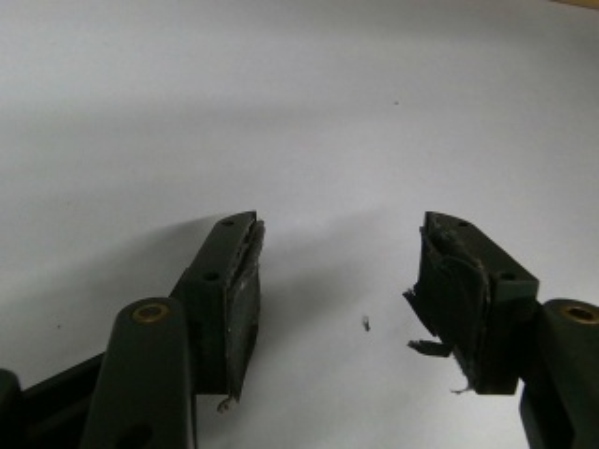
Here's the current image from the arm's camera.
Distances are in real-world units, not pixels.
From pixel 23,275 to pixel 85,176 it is 0.028 metres.
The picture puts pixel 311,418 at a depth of 0.111 metres.
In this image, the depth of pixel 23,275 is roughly 0.094 metres.
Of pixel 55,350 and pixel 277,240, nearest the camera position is pixel 55,350.
